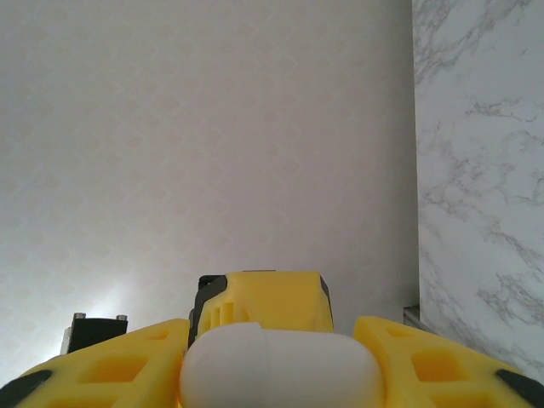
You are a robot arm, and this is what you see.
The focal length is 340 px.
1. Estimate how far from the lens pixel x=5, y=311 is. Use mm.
Measured from the camera, pixel x=5, y=311 is 614 millimeters away.
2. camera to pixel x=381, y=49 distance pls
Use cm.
The estimated depth of pixel x=381, y=49 from the camera is 67.4 centimeters.
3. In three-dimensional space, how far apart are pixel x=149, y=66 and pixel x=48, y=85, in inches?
The vector from pixel x=149, y=66 to pixel x=48, y=85 has a length of 7.1 inches.
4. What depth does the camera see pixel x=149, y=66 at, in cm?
Pixel x=149, y=66 is at a depth of 62.1 centimeters.
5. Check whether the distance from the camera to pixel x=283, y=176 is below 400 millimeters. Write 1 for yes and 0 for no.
0
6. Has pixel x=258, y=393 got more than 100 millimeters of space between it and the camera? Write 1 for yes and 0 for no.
0
